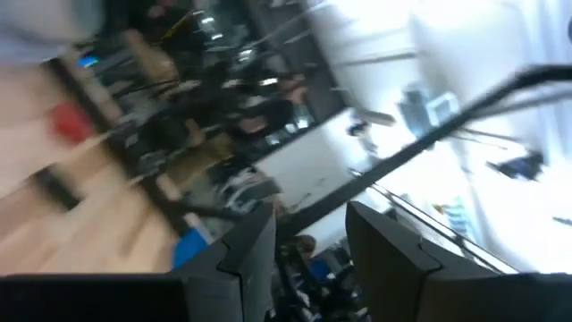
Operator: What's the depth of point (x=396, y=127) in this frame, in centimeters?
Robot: 402.1 cm.
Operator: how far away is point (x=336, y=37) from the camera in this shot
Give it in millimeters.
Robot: The depth is 4425 mm.
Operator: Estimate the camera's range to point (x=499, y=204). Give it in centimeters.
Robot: It's about 311.0 cm away.
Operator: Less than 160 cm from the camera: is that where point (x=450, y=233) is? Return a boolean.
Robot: False
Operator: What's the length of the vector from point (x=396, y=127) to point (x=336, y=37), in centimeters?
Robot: Estimated: 167.8 cm.
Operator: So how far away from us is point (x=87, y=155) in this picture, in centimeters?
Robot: Point (x=87, y=155) sits about 51.9 cm away.
